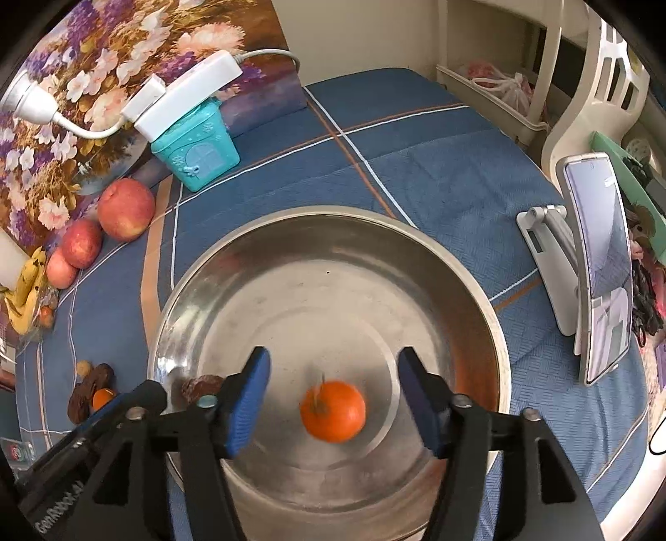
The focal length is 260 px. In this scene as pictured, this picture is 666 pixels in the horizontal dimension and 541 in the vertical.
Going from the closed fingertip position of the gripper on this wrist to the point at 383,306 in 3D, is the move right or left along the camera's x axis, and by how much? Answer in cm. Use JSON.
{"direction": "right", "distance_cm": 3.2}

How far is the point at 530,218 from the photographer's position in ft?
0.519

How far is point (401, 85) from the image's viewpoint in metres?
0.268

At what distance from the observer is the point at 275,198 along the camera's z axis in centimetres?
20.7

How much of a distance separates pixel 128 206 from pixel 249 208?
0.150 metres

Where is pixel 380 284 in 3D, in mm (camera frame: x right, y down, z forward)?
(32, -1, 164)

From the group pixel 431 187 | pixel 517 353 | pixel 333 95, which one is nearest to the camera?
pixel 517 353

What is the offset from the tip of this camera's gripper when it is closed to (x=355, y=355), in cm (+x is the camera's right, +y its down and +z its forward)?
(1.4, 0.7, 2.5)

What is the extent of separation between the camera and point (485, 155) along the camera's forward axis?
0.646 feet

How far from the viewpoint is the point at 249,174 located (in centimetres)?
23.1

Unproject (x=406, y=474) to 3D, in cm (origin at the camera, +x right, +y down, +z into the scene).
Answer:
(4.5, 11.4, 11.8)

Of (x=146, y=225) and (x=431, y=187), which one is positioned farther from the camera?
(x=146, y=225)

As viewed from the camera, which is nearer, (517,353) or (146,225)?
(517,353)

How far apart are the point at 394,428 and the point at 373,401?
0.072 ft

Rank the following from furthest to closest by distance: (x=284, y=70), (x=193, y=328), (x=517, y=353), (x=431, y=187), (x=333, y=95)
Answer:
1. (x=333, y=95)
2. (x=284, y=70)
3. (x=431, y=187)
4. (x=193, y=328)
5. (x=517, y=353)

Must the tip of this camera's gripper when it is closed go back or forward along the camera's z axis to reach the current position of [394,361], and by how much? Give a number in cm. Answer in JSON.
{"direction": "forward", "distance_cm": 1.9}

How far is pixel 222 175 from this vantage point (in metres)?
0.241

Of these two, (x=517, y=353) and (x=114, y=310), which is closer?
(x=517, y=353)

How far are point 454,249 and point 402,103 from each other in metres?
0.213

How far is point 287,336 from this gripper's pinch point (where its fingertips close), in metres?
0.048

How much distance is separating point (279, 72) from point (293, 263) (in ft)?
0.795

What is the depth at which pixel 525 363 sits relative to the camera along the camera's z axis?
0.129m

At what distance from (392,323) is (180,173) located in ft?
0.806

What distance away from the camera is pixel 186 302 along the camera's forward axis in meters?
0.161

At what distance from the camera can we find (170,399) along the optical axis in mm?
141

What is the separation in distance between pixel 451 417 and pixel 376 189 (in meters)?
0.177

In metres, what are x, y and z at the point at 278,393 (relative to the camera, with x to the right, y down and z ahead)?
(-0.035, 0.070, 0.152)
